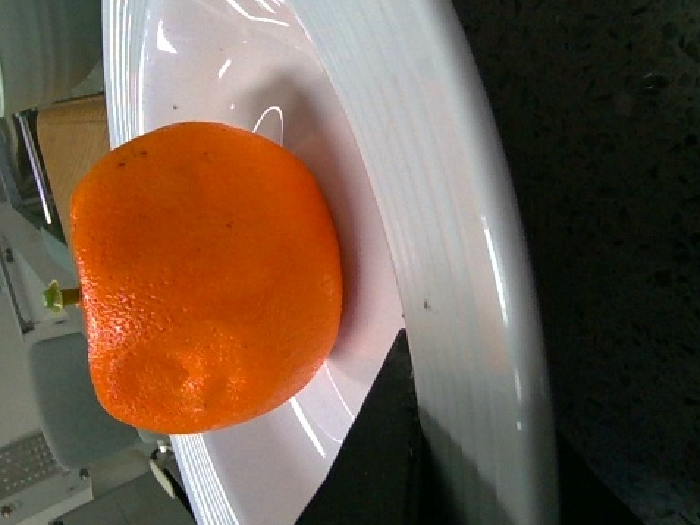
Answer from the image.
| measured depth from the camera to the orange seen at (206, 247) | 12.2 centimetres. |
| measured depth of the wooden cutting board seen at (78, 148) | 31.5 centimetres. |
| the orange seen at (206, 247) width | 5.6 centimetres. |
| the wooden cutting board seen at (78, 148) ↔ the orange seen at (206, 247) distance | 23.4 centimetres. |
